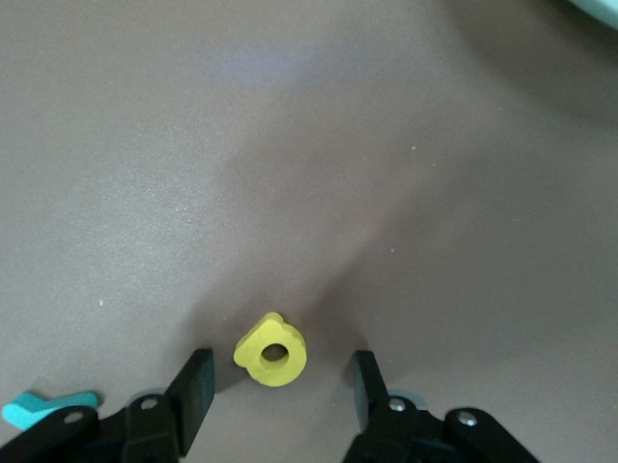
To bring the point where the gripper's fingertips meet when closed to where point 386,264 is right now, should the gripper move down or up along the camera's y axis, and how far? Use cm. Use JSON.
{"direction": "up", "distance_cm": 4.7}

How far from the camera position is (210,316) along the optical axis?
0.496ft

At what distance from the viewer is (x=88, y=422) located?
10.4cm

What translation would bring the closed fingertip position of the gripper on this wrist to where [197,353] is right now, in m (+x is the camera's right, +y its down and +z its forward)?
(-0.035, -0.011, -0.014)

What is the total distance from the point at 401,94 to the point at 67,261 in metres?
0.15

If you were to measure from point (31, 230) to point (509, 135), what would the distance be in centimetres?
18.9

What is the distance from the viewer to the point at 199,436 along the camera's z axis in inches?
6.28

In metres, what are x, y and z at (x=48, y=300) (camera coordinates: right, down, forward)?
(-0.107, 0.027, 0.150)

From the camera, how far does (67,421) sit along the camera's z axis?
0.10 meters

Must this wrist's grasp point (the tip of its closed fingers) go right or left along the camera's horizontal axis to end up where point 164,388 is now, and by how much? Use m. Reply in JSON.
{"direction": "left", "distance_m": 0.051}

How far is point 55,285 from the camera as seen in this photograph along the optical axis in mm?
149

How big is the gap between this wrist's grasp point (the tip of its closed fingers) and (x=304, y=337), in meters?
0.02

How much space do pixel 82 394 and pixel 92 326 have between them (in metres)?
0.03

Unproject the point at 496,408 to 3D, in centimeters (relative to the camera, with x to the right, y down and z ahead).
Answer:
(7.9, 7.5, 15.8)

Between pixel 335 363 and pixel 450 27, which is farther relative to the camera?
pixel 335 363

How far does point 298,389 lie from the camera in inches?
6.15

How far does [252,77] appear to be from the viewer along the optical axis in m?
0.14

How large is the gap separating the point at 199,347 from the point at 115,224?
0.06 meters

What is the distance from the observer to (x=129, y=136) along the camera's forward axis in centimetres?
14.1

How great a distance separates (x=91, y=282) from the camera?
0.489 feet

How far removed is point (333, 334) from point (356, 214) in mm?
50

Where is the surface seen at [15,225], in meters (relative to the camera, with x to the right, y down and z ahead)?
(-0.116, -0.003, 0.146)

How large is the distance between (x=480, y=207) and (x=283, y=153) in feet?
0.26
